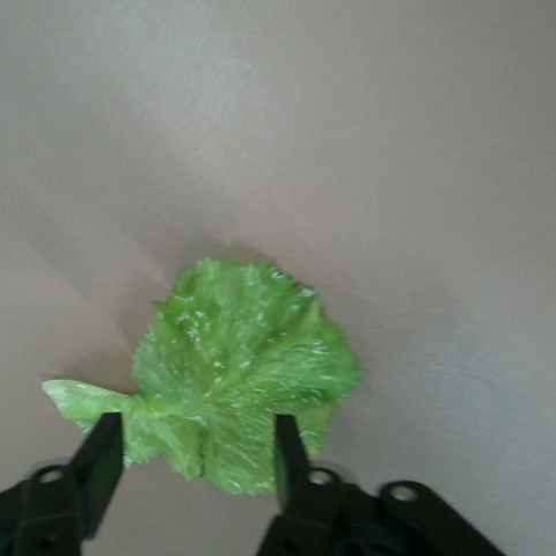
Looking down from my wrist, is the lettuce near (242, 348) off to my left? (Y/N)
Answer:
N
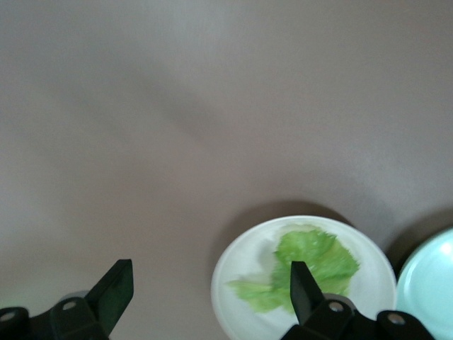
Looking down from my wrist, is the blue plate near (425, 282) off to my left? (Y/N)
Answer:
N
